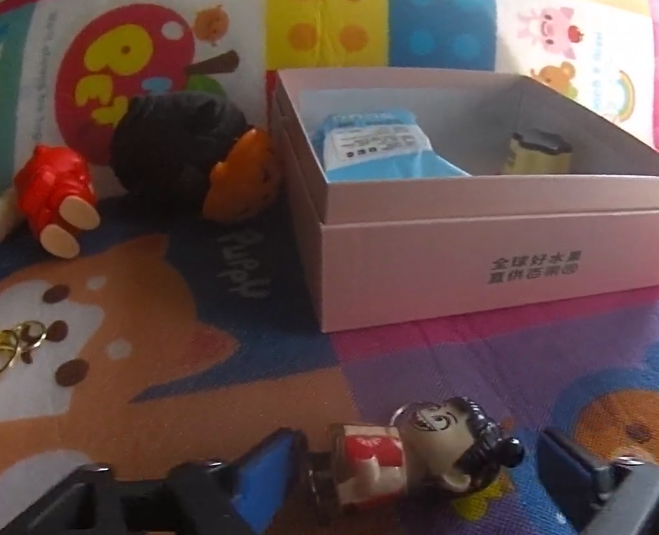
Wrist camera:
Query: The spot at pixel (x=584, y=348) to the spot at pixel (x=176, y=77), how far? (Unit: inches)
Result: Around 12.9 inches.
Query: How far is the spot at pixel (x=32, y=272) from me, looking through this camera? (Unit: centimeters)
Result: 26.0 centimeters or so.
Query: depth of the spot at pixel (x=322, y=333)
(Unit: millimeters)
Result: About 215 millimeters.
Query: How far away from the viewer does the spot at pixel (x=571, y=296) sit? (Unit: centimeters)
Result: I'd say 23.4 centimeters.
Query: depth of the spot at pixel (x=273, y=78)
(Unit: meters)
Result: Approximately 0.372 meters.
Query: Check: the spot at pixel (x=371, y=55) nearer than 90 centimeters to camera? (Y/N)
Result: Y
